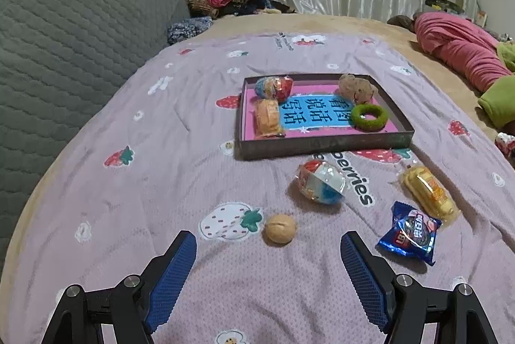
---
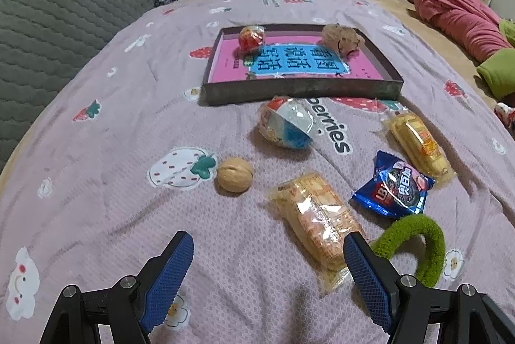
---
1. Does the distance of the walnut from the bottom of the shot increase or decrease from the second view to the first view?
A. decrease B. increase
A
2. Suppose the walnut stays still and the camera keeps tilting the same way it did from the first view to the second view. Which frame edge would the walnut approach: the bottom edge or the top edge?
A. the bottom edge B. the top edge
B
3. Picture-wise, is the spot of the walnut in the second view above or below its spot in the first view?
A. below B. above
B
